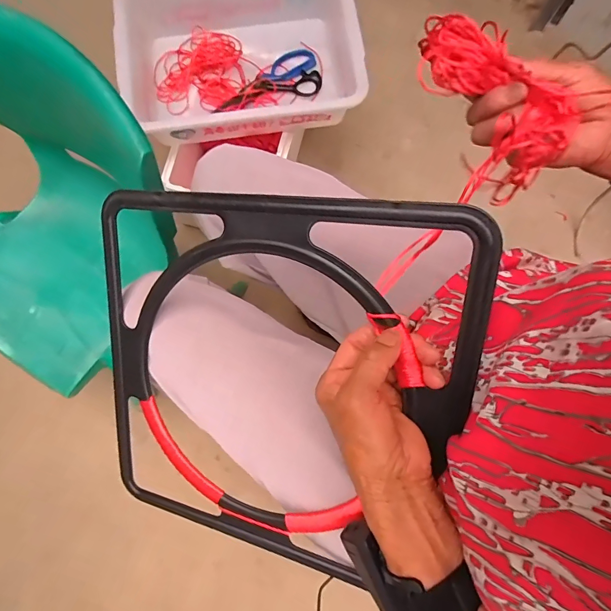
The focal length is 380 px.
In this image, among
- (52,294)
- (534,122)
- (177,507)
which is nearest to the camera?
(534,122)

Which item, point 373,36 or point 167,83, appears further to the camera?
point 373,36

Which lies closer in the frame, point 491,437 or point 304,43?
point 491,437

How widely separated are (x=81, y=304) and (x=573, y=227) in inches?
40.17

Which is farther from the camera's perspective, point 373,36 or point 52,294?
point 373,36

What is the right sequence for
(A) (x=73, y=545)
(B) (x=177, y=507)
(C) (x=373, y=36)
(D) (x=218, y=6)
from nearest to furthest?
(B) (x=177, y=507), (A) (x=73, y=545), (D) (x=218, y=6), (C) (x=373, y=36)

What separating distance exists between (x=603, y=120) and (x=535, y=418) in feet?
0.917

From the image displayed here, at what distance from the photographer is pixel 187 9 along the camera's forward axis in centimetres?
73.9

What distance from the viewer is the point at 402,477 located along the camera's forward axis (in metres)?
0.237

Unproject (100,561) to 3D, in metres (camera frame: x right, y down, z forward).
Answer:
(-0.375, 0.467, 0.654)

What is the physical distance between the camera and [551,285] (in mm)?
257

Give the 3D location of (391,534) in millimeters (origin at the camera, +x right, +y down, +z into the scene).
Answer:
(53, 143, 230)

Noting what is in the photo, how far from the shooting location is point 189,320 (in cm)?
35.4

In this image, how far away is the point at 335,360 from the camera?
287 millimetres

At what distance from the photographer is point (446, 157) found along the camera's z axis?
0.899 m

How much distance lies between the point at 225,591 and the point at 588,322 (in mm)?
760

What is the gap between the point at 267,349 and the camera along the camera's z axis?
14.69 inches

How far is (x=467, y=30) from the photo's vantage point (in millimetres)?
336

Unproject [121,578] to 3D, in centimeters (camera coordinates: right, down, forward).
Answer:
(-33.7, 50.1, 65.7)

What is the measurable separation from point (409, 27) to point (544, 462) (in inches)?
44.99

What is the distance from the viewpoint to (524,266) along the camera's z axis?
0.384 metres

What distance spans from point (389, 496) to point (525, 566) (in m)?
0.076

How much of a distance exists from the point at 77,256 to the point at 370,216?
0.488 m
